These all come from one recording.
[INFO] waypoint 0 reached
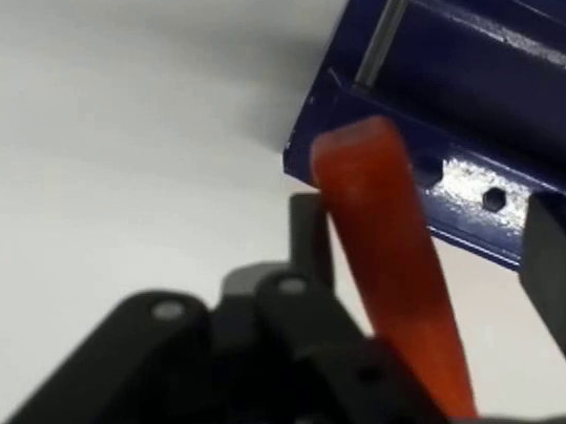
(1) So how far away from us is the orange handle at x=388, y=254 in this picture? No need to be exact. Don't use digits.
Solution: six inches
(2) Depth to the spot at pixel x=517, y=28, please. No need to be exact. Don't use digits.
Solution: eleven inches
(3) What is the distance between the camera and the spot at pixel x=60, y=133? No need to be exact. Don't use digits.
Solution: twelve inches
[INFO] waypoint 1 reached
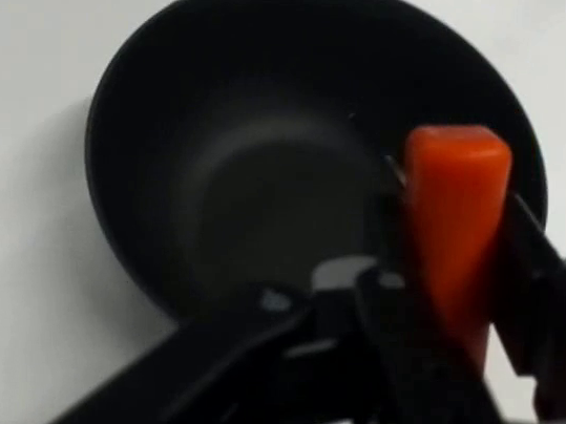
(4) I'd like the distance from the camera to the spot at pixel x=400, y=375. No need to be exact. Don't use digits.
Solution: four inches
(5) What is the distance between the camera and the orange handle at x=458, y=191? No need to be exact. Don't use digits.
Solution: six inches
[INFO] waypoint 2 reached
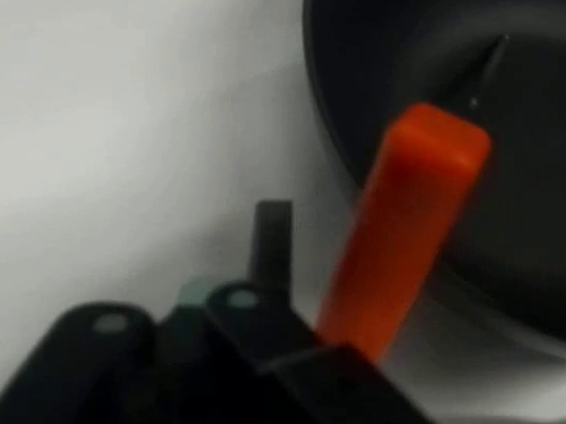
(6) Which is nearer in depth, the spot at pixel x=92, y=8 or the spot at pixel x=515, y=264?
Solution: the spot at pixel x=515, y=264
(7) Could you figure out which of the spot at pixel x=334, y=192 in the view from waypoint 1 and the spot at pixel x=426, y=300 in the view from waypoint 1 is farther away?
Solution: the spot at pixel x=334, y=192 in the view from waypoint 1
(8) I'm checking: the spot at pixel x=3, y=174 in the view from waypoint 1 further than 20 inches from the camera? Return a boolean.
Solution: false
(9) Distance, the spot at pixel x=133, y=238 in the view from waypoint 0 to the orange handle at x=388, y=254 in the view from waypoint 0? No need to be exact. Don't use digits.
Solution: seven inches
